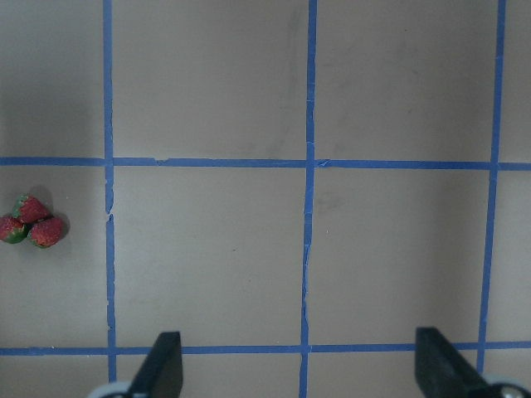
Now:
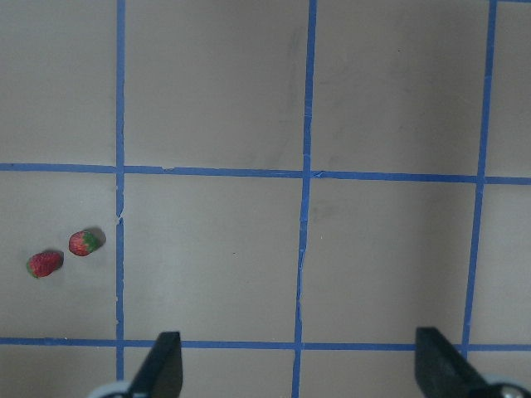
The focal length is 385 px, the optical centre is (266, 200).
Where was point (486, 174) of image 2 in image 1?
[500, 160]
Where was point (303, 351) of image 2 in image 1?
[310, 354]
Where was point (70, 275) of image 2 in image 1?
[57, 278]
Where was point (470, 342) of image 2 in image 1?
[487, 339]
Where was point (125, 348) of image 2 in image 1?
[118, 357]
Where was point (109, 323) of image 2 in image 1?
[100, 330]
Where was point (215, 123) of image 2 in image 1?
[211, 110]
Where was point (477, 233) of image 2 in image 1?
[492, 223]
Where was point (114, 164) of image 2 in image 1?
[102, 156]
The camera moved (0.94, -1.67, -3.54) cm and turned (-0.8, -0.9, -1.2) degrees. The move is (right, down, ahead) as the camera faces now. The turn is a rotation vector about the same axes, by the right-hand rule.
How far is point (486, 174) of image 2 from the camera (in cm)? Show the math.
In image 1: (500, 160)
Lens distortion: small
Corrected for the turn = (500, 160) rotated by (0.8, 0.9, 1.2) degrees = (510, 159)
Shift in x = 510 - 486 = 24 px
Pixels from centre = 510 - 266 = 244 px
Depth = (focal length · move right - pixels from centre · move ahead) / shift = (385 · 0.94 - 244 · (-3.54)) / 24 = (361.9 - (-863.76)) / 24 = 1225.66 / 24 = 51.1 cm
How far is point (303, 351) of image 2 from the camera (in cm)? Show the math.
In image 1: (310, 354)
Lens distortion: small
Corrected for the turn = (310, 354) rotated by (0.8, 0.9, 1.2) degrees = (313, 349)
Shift in x = 313 - 303 = 10 px
Pixels from centre = 313 - 266 = 47 px
Depth = (focal length · move right - pixels from centre · move ahead) / shift = (385 · 0.94 - 47 · (-3.54)) / 10 = (361.9 - (-166.38)) / 10 = 528.28 / 10 = 52.8 cm
